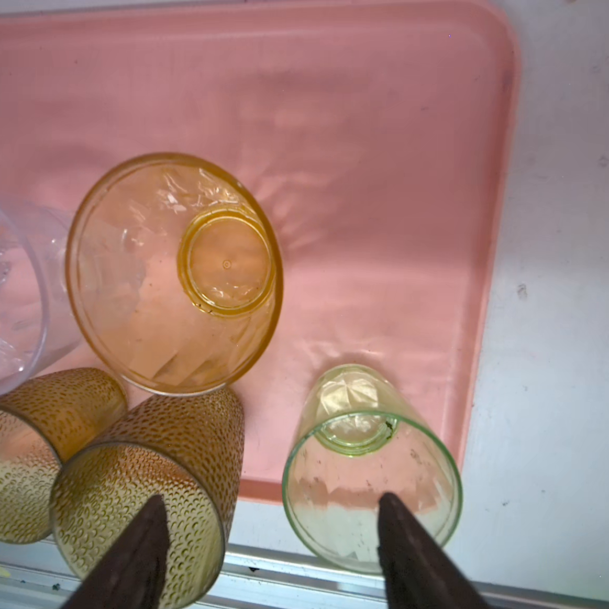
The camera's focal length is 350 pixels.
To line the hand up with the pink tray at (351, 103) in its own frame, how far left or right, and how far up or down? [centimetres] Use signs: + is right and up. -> +4.3, +9.8
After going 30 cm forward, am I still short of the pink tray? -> No.
